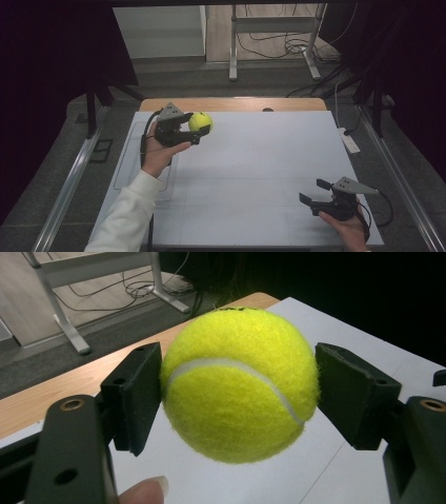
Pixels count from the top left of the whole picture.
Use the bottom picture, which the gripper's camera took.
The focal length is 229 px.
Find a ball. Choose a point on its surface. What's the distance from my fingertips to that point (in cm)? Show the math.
Where the fingertips would meet: at (233, 368), depth ≈ 10.8 cm
Ball: at (239, 382), depth ≈ 6.5 cm
Forward = object depth - fingertip depth = 6.5 - 10.8 = -4.3 cm
Right of the fingertips ≈ 0.0 cm
Down from the fingertips ≈ 0.6 cm
Distance = sqrt(forward^2 + right^2 + down^2) = sqrt((-4.3)^2 + 0.0^2 + 0.6^2) = 4.3 cm
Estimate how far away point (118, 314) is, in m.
1.764
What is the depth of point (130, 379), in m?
0.074
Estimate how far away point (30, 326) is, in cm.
156.1
